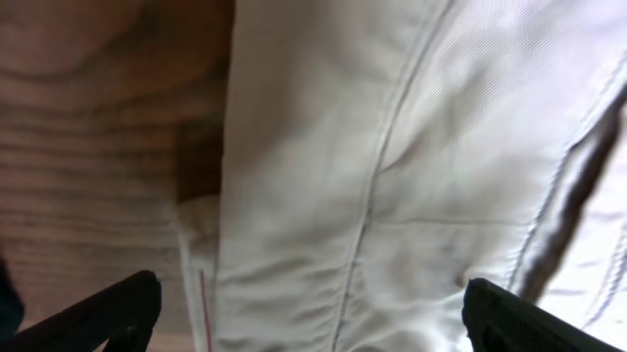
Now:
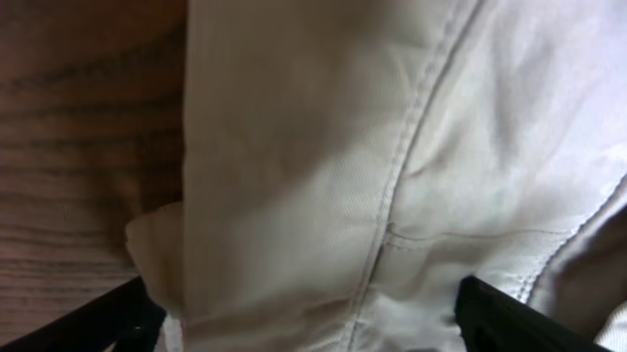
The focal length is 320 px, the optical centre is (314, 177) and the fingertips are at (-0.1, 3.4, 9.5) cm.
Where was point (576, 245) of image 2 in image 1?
[539, 239]
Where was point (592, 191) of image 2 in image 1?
[536, 184]
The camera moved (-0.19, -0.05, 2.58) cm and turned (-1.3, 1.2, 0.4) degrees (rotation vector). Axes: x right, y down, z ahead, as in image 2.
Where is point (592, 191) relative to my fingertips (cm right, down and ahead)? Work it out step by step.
Same point in image 1: (536, 184)
Lens distortion: small
Without the rotation = (536, 184) rotated by (1.3, -1.2, -0.4) degrees = (526, 175)
Disparity in x = 526 - 592 = -66 px
Pixels from centre = 526 - 314 = 212 px
Depth = (focal length * move right - pixels from centre * move ahead) / disparity = (320 * (-0.19) - 212 * 2.58) / (-66) = (-60.8 - 546.96) / (-66) = -607.76 / (-66) = 9.2 cm
Right of the camera = (x - centre x) * depth / focal length = (592 - 314) * 9.2 / 320 = 8.0 cm
Down from the camera = (y - centre y) * depth / focal length = (191 - 177) * 9.2 / 320 = 0.4 cm
From the fingertips = (right, down, depth) - fingertips = (8.0, 0.4, 9.2) - (-0.1, 3.4, 9.5) = (8.1, -3.0, -0.3) cm
Would the fingertips close on that exact spot? no
